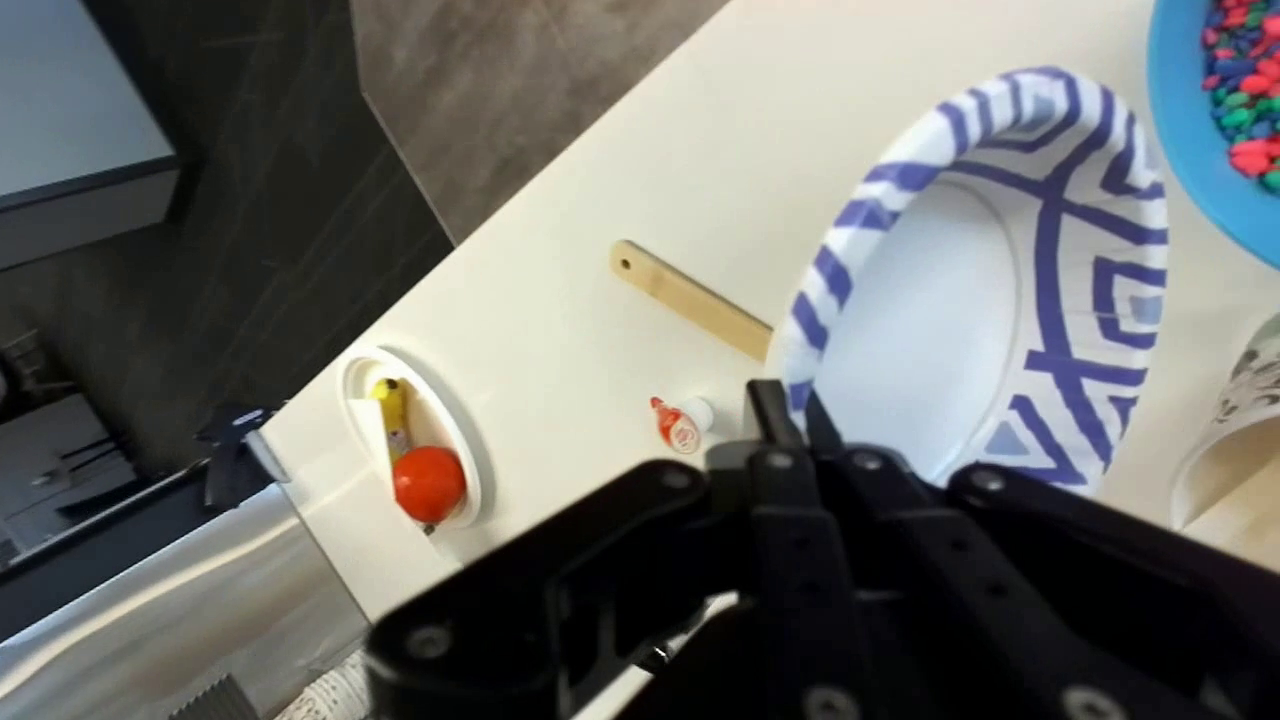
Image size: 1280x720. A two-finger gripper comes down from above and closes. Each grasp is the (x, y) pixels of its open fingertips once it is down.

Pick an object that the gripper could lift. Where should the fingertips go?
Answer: [[661, 386], [719, 439]]

